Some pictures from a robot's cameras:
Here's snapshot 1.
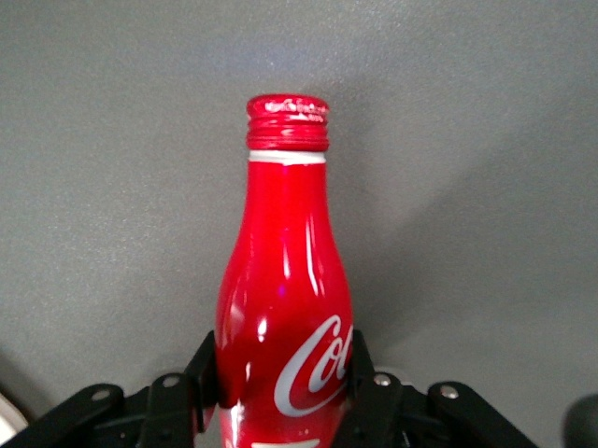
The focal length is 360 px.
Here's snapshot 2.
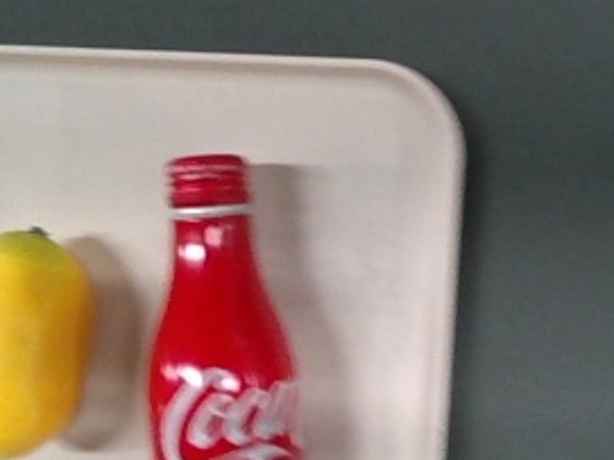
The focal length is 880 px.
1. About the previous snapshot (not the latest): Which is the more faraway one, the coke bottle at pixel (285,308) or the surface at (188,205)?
the surface at (188,205)
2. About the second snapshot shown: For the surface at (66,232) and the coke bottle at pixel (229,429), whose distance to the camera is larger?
the surface at (66,232)
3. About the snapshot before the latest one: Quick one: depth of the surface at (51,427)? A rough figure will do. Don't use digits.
nine centimetres
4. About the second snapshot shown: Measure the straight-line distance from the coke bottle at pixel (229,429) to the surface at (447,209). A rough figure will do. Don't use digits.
eleven centimetres
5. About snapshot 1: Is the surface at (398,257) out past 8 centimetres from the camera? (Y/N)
Y
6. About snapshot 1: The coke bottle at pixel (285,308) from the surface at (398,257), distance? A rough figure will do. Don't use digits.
seven centimetres
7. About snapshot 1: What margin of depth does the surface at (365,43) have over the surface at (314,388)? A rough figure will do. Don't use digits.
three centimetres
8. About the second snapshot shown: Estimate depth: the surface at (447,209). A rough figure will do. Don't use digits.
thirty-two centimetres
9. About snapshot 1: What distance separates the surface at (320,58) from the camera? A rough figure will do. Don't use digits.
fourteen centimetres
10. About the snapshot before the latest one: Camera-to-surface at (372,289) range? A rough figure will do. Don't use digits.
sixteen centimetres
